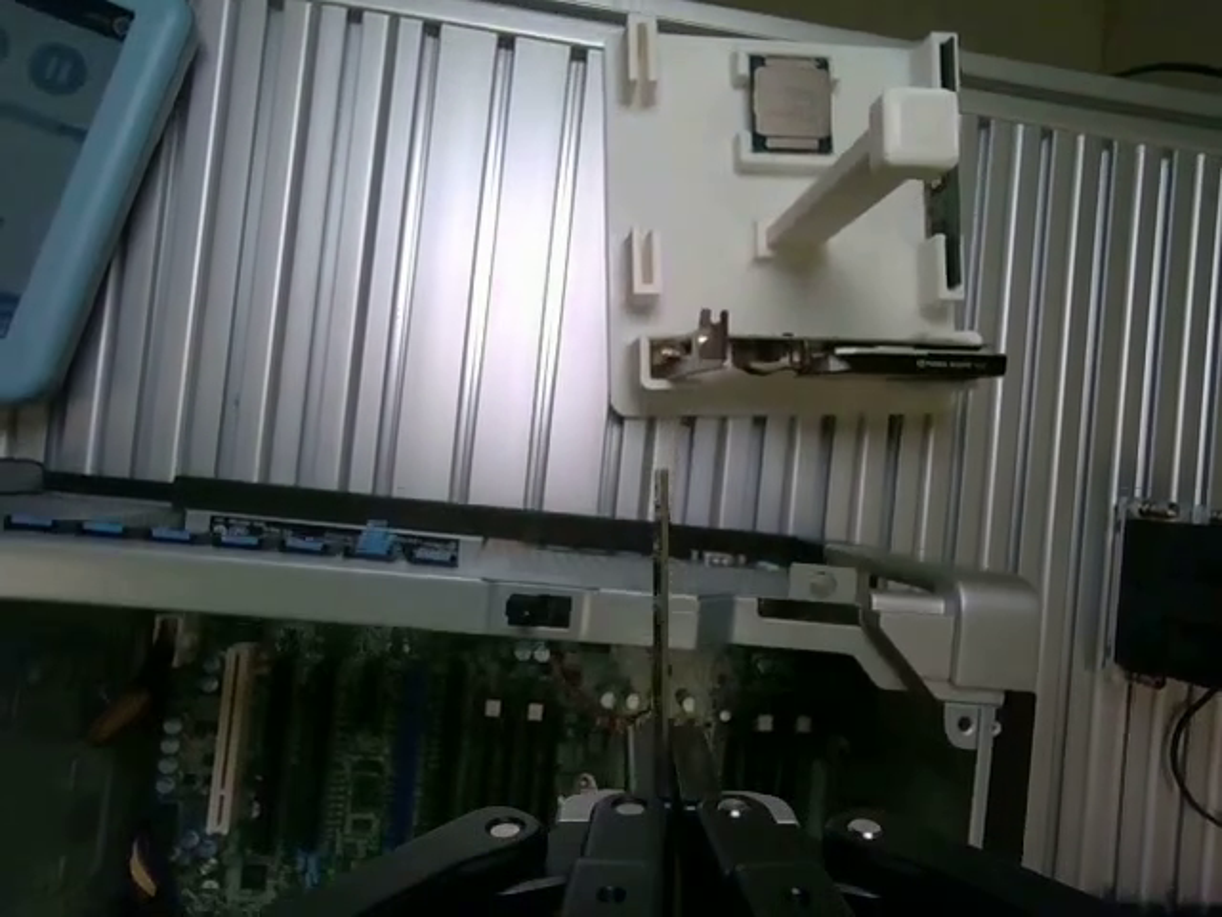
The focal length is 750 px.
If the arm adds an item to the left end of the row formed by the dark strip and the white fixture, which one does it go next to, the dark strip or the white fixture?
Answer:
The white fixture.
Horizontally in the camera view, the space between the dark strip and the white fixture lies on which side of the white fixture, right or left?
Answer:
Right.
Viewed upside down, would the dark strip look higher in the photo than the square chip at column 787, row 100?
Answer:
Yes.
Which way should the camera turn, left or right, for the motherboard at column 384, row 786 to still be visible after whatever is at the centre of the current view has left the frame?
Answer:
Left.
